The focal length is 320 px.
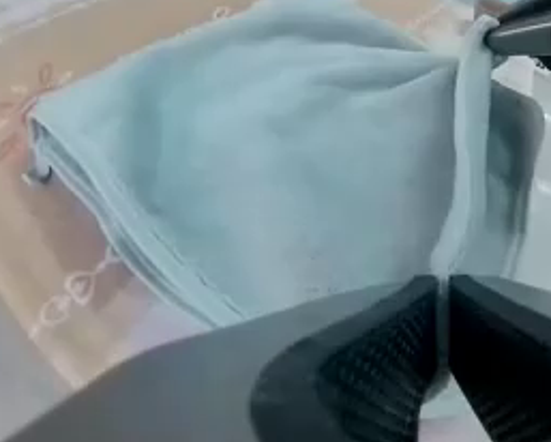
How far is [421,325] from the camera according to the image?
95 millimetres

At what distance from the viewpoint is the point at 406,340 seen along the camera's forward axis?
9.0cm

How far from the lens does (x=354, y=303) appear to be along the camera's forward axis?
0.309 ft

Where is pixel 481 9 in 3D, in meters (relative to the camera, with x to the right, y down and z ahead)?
(0.298, -0.327, 0.359)

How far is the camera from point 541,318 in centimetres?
6.4

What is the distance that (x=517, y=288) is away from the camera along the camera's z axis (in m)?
0.08

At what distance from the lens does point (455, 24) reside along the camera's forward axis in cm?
39.1

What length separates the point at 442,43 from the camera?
35.4 cm

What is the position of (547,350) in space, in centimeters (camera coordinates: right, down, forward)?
(5.3, 3.3, 5.4)

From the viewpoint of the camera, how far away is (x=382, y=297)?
96 mm

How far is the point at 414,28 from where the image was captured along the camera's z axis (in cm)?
37.2

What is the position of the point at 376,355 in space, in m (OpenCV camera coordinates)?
(0.022, 0.034, 0.081)
